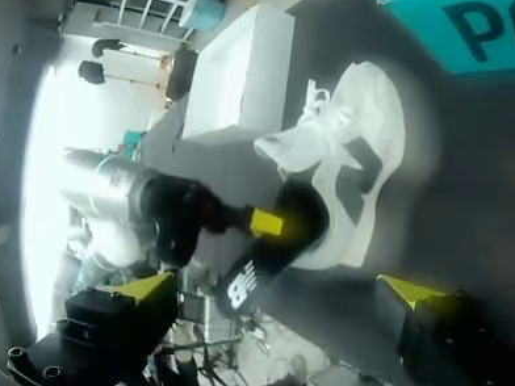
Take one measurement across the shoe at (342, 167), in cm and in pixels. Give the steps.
Physical span ~ 22.6 cm
Opposite edges: (316, 86), (368, 248)
Span in the image = sqrt((368 - 316)**2 + (248 - 86)**2) = 170 px
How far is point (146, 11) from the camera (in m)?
3.485
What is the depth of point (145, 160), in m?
2.094
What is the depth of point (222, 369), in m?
2.198
